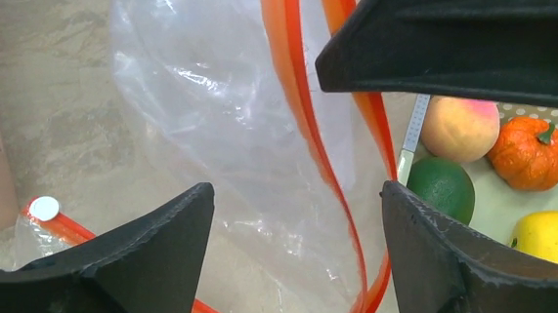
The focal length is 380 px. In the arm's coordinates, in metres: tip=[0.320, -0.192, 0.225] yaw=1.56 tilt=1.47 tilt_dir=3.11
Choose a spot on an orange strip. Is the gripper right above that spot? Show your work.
Orange strip: at (68, 230)
Where the gripper would land: (273, 302)
Gap right in the picture ≈ -0.134 m
Gap up in the picture ≈ 0.022 m
Picture right, in the arm's axes = (cos(yaw), sin(yaw)) = (cos(1.56), sin(1.56)) = (0.011, 1.000)
Picture up, in the arm's axes = (-sin(yaw), cos(yaw)) = (-1.000, 0.011)
Move = gap right · picture right + gap up · picture up = -0.134 · (0.011, 1.000) + 0.022 · (-1.000, 0.011) = (-0.023, -0.134) m
Goal = tip + move = (0.320, -0.192) + (-0.023, -0.134) = (0.297, -0.326) m
Distance to move = √((-0.023)² + (-0.134)²) = 0.136 m
Lined up (within 0.02 m)? 0.136 ≥ 0.02, so no
